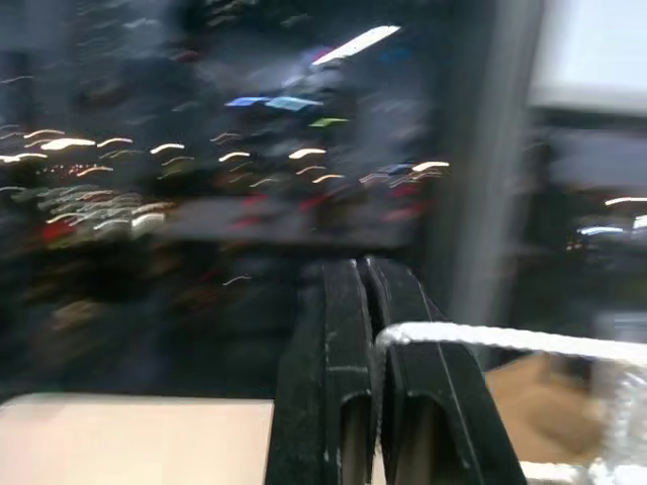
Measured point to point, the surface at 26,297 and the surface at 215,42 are 0.685 metres apart.
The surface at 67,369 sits 0.901 metres from the camera.
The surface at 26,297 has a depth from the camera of 0.869 metres.
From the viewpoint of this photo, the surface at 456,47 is 0.820 metres away.
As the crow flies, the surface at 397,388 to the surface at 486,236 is 0.819 metres.
